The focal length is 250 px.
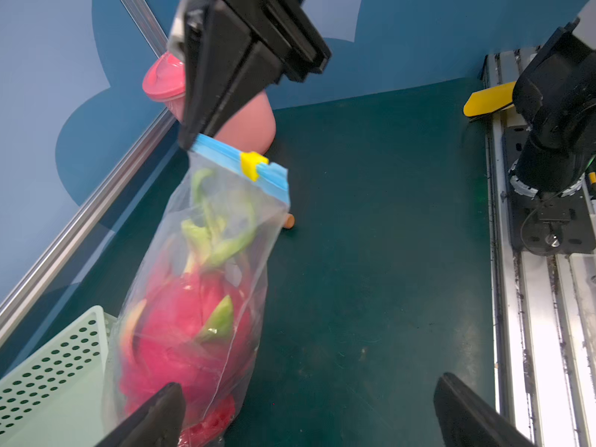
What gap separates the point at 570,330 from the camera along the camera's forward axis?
22.5 centimetres

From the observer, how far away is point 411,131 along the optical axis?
446mm

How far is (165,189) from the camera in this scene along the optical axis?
1.934 feet

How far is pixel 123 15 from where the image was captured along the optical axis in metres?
0.594

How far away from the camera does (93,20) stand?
546 mm

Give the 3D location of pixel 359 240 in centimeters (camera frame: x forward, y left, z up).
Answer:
(35.4, -8.8, -2.4)

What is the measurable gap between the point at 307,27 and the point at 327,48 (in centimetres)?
1.6

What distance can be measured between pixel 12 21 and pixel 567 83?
0.761m

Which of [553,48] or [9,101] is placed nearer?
[553,48]

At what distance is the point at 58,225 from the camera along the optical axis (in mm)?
505

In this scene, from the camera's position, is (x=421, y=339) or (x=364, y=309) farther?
(x=364, y=309)

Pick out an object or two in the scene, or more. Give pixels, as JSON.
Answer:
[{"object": "dragon fruit", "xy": [188, 321]}]

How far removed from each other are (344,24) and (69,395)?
29.18 inches

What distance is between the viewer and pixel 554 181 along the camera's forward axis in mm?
266

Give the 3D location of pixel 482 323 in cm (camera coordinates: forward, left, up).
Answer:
(25.3, -19.6, -9.9)

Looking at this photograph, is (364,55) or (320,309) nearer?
(320,309)

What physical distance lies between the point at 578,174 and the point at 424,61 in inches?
14.26

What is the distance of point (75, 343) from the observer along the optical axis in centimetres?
34.0
